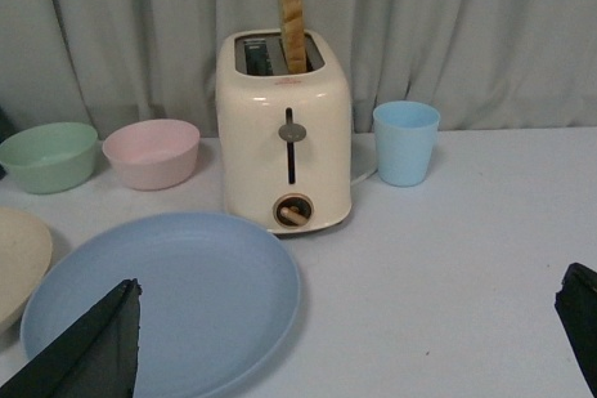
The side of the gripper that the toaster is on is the left.
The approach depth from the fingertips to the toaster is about three hundred forty-three millimetres.
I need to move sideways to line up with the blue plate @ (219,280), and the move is seventy-three millimetres left.
